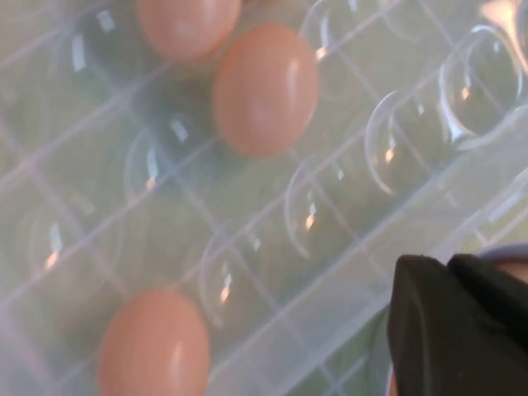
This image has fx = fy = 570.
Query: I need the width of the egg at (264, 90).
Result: roughly 1.7 inches
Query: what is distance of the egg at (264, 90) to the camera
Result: roughly 8.6 inches
